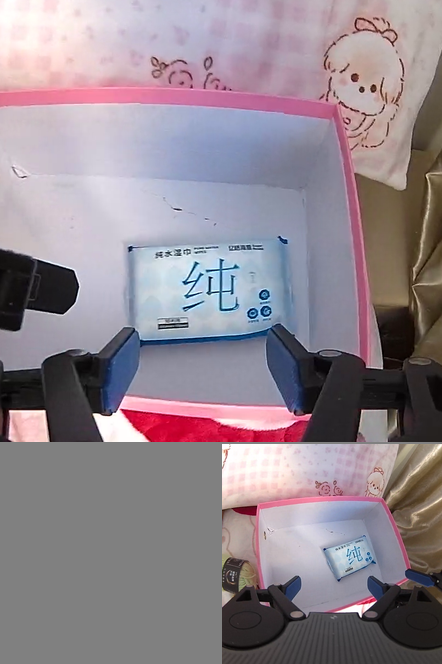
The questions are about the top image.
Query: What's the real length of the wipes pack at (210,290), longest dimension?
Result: Around 11.7 centimeters long.
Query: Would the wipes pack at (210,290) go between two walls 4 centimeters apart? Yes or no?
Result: no
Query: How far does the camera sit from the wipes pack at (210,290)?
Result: I'd say 29.4 centimeters.
